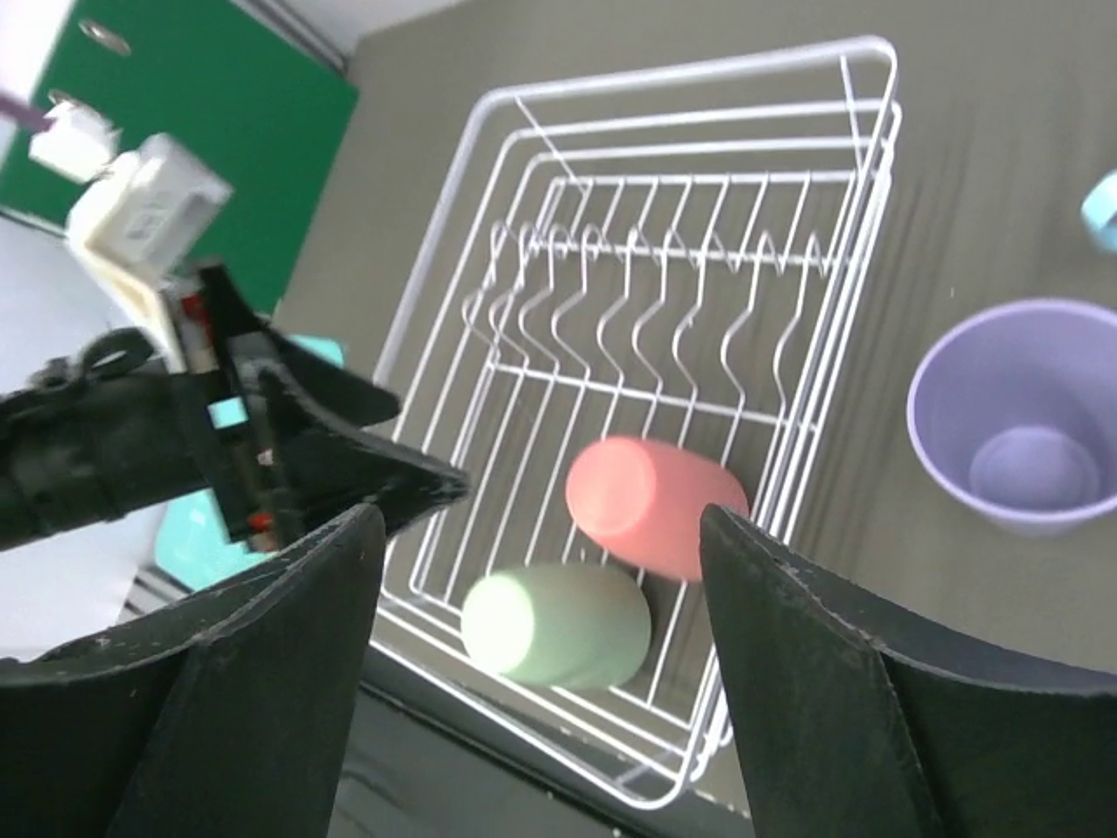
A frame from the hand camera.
Query: If a robot mixed up left and right and fetched what it thought was the right one of the pink tapered cup at x=637, y=493 and the light blue cup at x=196, y=550 in this image, which would it bring, the pink tapered cup at x=637, y=493 or the light blue cup at x=196, y=550?
[1] the light blue cup
[2] the pink tapered cup
Result: [1] the light blue cup
Query: If a text caption were centered exactly between the pink tapered cup at x=637, y=493 and the light blue cup at x=196, y=550, on which side of the caption would the pink tapered cup at x=637, y=493 be: left or right?
[1] right
[2] left
Result: [1] right
Query: Printing this photo line by line beginning at the top, would the sage green cup at x=568, y=627 start printing earlier than the pink tapered cup at x=637, y=493?
[1] no
[2] yes
Result: [1] no
Query: Suppose a cable pulls the light blue cup at x=196, y=550 and the pink tapered cup at x=637, y=493 toward the lens at the same speed. Does the pink tapered cup at x=637, y=493 arrive first?
[1] no
[2] yes
Result: [2] yes
